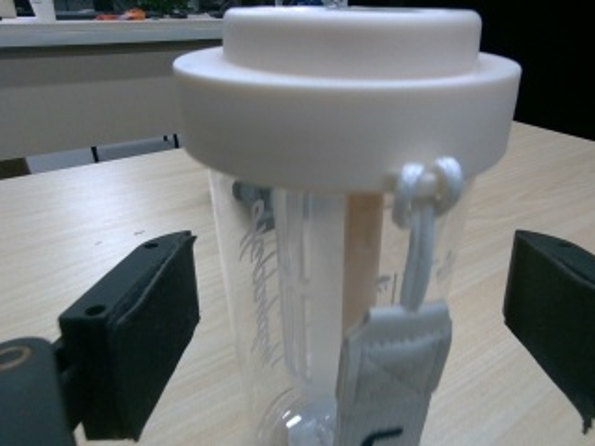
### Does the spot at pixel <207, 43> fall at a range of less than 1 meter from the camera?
no

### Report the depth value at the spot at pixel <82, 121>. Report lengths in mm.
about 1567 millimeters

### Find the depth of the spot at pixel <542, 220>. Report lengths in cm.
about 37.8 centimeters

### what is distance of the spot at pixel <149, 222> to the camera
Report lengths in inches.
about 14.9 inches

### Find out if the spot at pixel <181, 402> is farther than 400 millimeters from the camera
no

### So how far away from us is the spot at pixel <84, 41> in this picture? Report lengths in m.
about 1.427 meters

